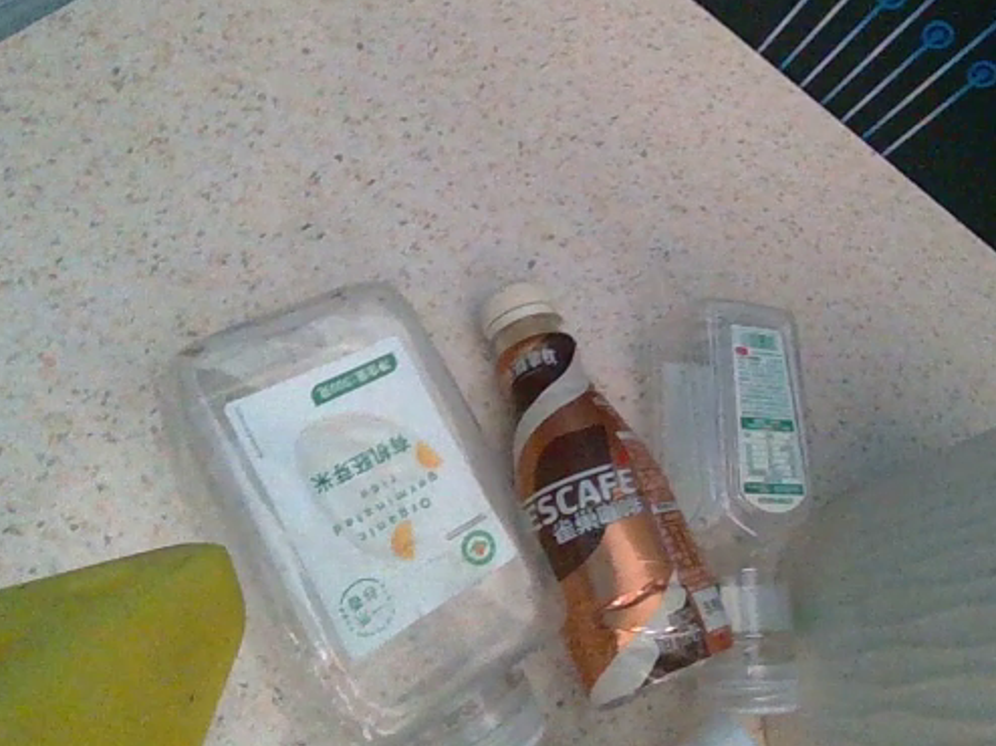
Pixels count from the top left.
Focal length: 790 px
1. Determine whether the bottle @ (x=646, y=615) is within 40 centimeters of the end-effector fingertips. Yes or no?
Yes.
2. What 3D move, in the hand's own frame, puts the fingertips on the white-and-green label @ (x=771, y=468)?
5.9 centimeters right, then 12.9 centimeters down, then 18.3 centimeters forward.
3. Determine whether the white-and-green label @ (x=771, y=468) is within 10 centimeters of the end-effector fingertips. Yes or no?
No.
